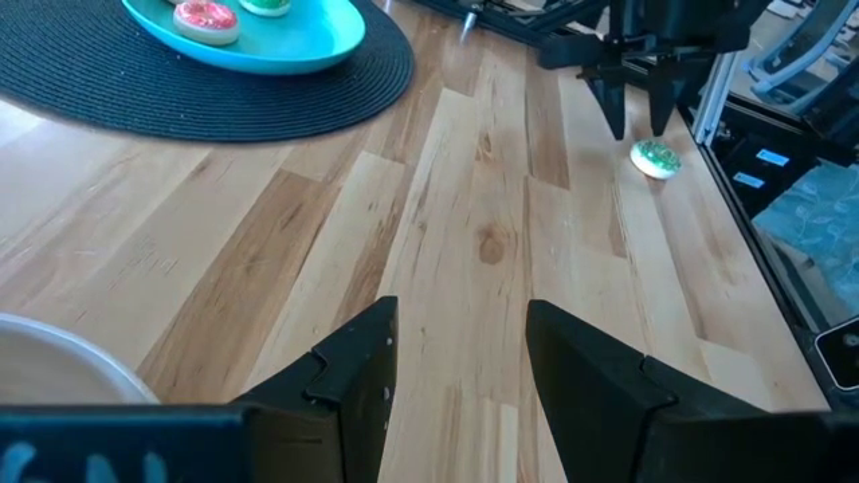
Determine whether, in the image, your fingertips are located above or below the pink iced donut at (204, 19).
Below.
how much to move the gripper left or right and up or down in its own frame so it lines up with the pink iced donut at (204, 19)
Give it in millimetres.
197mm to the left, 109mm up.
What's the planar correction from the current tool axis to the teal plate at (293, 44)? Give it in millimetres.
141mm to the left, 93mm up.
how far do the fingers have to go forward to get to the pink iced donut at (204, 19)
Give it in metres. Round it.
0.29m.
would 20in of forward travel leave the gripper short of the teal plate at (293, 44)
No.
